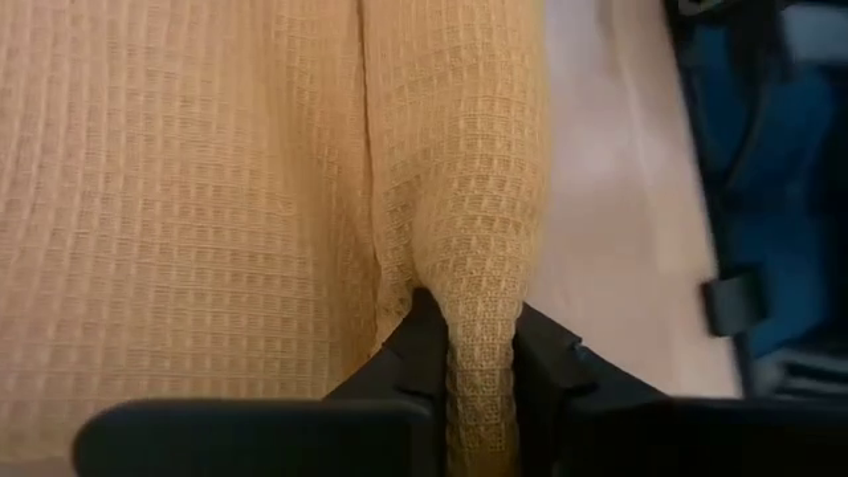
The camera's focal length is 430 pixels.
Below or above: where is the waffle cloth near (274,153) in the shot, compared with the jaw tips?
The waffle cloth near (274,153) appears above the jaw tips in the shot.
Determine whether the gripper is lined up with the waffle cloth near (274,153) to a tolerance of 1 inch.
no
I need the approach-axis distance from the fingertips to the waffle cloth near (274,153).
About 22 millimetres, forward only.
